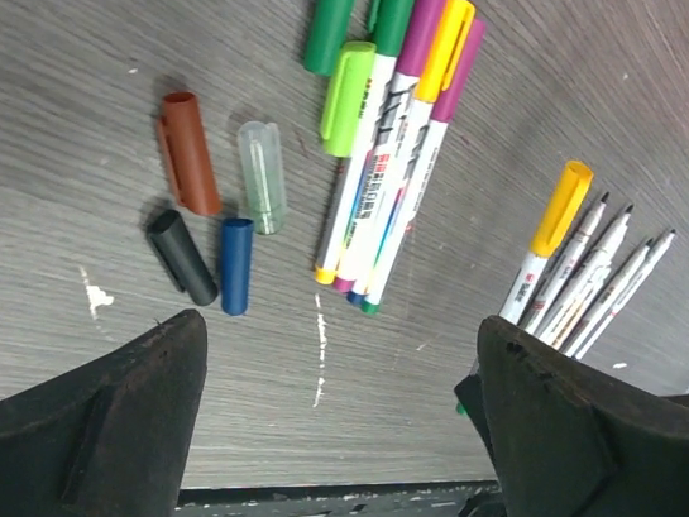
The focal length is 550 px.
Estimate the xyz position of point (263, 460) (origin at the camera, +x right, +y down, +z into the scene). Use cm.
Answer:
(-4.5, 11.3, 30.7)

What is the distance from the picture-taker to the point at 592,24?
0.256m

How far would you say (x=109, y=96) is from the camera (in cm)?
16.5

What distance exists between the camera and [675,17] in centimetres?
28.7

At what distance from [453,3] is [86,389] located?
178 mm

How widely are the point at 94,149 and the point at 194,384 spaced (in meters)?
0.085

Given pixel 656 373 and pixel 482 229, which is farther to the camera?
pixel 656 373

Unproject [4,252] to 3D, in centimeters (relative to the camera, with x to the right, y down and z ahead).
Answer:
(-10.8, -0.2, 17.3)

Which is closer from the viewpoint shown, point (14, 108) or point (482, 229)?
point (14, 108)

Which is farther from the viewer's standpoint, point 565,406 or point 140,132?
point 140,132

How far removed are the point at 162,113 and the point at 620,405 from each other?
0.154 meters

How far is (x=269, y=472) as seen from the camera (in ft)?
1.036

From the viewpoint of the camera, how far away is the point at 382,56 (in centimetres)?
19.6

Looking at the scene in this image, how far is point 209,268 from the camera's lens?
217mm

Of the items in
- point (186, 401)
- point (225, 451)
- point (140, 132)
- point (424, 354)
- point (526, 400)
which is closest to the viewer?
point (526, 400)

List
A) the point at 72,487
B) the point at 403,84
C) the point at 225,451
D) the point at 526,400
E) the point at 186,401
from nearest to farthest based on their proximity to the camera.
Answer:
the point at 72,487 < the point at 526,400 < the point at 186,401 < the point at 403,84 < the point at 225,451

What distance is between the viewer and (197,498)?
29.4 centimetres

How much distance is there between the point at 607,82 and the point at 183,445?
10.79 inches

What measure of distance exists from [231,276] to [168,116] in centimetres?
6.6

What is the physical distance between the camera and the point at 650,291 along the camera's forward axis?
470 millimetres

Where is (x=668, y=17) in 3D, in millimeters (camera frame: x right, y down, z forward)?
(171, -127, 283)

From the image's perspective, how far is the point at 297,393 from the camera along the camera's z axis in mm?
289

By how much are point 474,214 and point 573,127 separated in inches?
2.84
